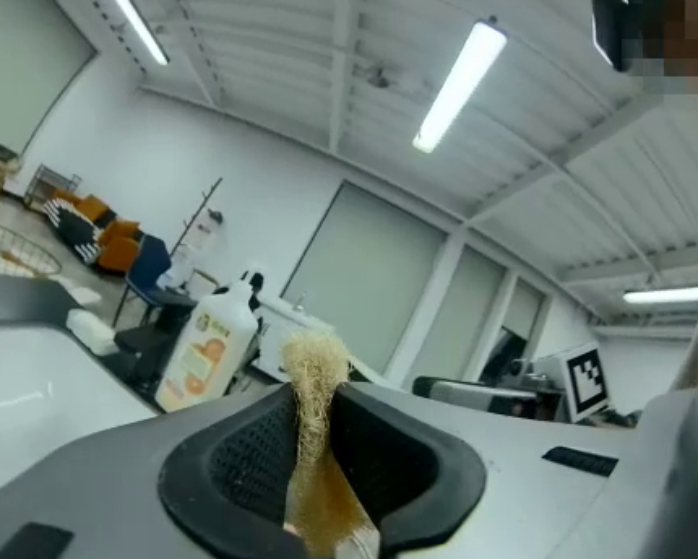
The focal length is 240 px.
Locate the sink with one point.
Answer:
[12,392]

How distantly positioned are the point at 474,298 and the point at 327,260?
2.01m

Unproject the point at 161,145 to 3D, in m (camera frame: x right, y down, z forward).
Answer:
(-2.692, -1.962, 2.658)

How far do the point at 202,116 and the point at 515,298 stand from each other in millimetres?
5197

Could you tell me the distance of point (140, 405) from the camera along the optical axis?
31.0cm

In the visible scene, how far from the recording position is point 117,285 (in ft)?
6.50

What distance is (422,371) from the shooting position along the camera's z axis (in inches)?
118.45

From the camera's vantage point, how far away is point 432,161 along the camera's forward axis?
2.59 m

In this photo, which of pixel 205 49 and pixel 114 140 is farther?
pixel 114 140

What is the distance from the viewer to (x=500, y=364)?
3110 millimetres

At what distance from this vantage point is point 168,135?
2684mm

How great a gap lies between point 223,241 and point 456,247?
3.01 meters

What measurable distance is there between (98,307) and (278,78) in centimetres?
282.1

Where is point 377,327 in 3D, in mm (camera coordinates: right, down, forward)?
(355, 591, 3041)

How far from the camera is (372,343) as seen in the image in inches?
118.84

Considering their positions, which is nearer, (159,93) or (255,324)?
(255,324)

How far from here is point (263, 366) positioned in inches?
90.60
